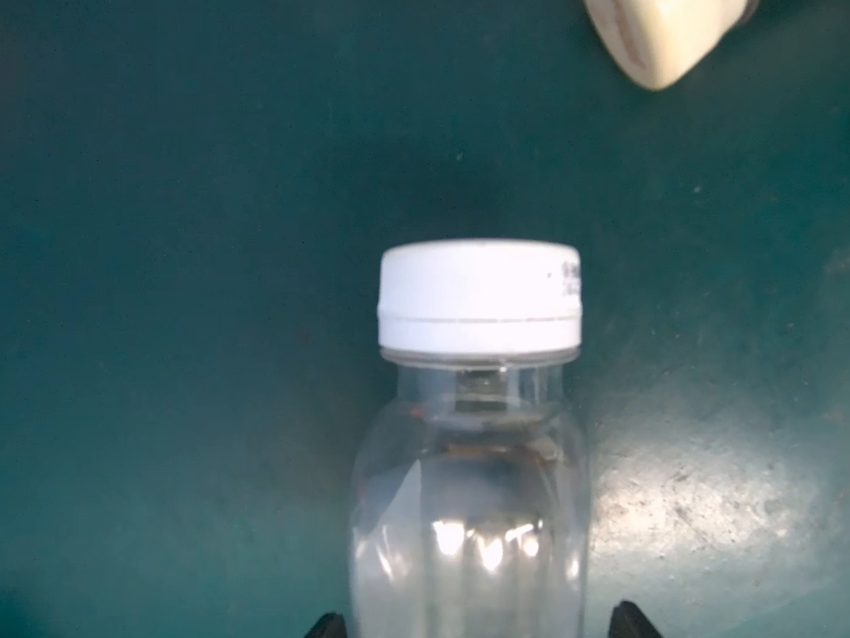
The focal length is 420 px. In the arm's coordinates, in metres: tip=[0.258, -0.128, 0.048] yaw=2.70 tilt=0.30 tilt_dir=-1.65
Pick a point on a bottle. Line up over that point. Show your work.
Bottle: at (660, 16)
Going straight down, the gripper lands at: (480, 525)
Gap right in the image ≈ 0.035 m
Gap up in the image ≈ 0.116 m
Image right, in the arm's axes = (cos(yaw), sin(yaw)) = (cos(2.70), sin(2.70)) = (-0.904, 0.427)
Image up, in the arm's axes = (-sin(yaw), cos(yaw)) = (-0.427, -0.904)
Move = gap right × image right + gap up × image up = 0.035 × (-0.904, 0.427) + 0.116 × (-0.427, -0.904) = (-0.081, -0.090) m
Goal = tip + move = (0.258, -0.128) + (-0.081, -0.090) = (0.177, -0.218) m
Length of the move = √((-0.081)² + (-0.090)²) = 0.121 m
Lined up already (within 0.02 m)? 0.121 ≥ 0.02, so no
